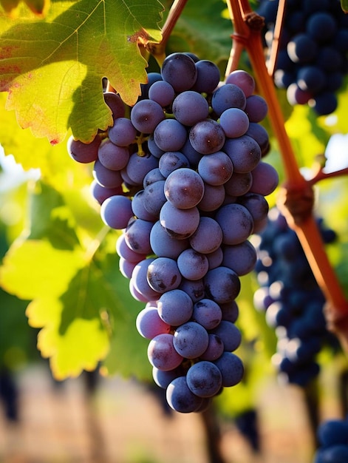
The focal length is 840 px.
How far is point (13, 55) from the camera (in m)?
0.364
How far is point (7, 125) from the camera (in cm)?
42.4
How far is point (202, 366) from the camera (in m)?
0.345
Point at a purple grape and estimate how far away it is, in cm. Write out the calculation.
Pixel: (184, 188)
Opposite edges: (179, 168), (188, 208)
Size in pixels = √((188 − 179)² + (208 − 168)²) = 41 px
True size ≈ 1.7 cm
Distance = focal length × true size ÷ size in pixels = 840 × 1.7 ÷ 41 = 34.8 cm
